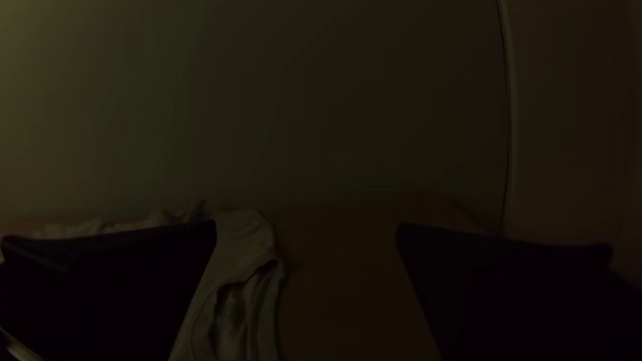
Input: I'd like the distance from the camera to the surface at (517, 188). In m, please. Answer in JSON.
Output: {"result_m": 0.651}
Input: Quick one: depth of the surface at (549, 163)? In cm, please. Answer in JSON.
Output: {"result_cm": 56.5}
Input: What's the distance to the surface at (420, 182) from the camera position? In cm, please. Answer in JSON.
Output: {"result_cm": 61.5}
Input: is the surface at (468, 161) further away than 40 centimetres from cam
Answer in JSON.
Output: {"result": true}
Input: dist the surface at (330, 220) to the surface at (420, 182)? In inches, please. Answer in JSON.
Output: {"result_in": 9.9}
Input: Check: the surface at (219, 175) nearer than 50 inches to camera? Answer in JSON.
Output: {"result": true}
